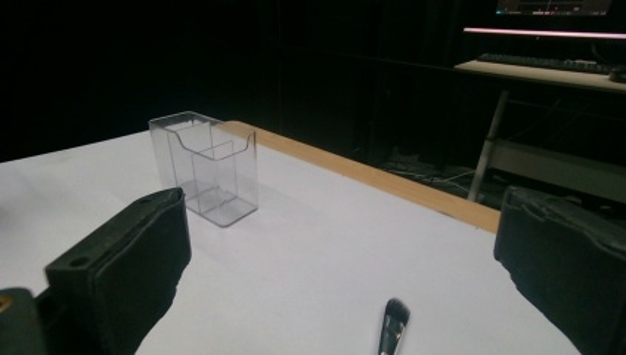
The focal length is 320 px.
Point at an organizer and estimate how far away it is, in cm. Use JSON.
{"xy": [203, 172], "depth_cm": 34.9}
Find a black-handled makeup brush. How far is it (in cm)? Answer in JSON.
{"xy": [396, 311], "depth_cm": 26.7}
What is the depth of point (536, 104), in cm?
159.8
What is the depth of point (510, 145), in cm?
156.6
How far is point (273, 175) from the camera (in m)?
0.495
